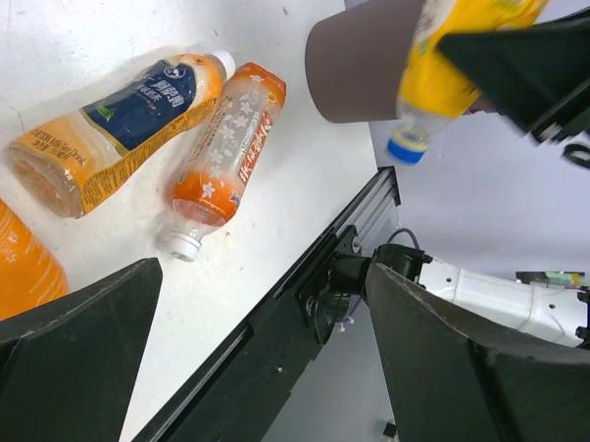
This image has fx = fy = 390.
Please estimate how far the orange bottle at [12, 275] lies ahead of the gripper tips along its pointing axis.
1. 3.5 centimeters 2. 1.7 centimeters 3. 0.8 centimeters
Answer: 1
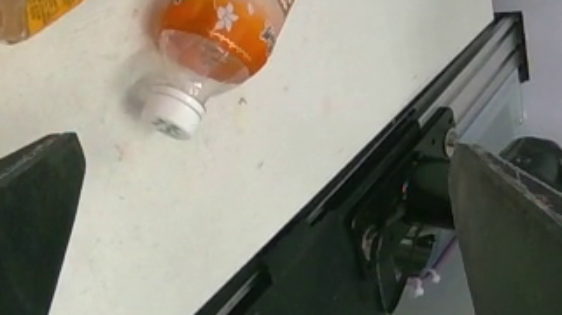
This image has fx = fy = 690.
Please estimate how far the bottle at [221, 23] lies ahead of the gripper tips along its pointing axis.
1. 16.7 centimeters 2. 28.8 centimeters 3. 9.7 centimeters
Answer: 1
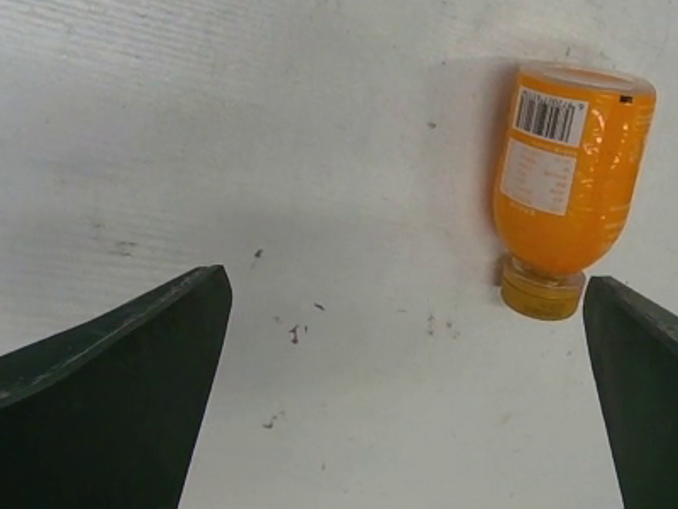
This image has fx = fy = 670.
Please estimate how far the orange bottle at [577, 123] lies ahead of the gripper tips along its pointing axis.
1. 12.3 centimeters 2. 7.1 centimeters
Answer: 1
